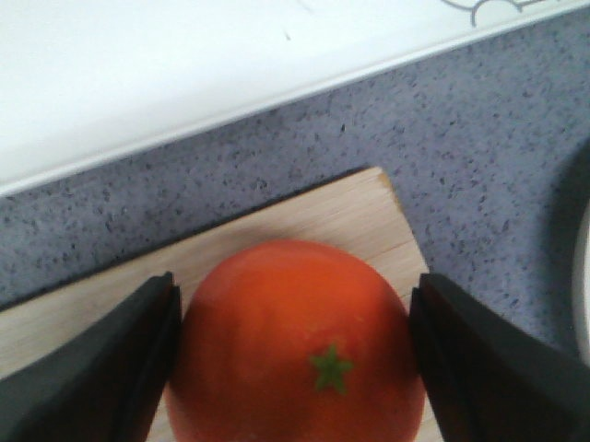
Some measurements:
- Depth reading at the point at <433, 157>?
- 0.218 metres.
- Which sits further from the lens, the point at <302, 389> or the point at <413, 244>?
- The point at <413, 244>.
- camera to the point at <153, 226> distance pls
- 0.185 metres.
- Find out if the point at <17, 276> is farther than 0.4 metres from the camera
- No.
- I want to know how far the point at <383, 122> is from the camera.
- 0.217 metres.
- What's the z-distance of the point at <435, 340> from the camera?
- 0.103 metres.
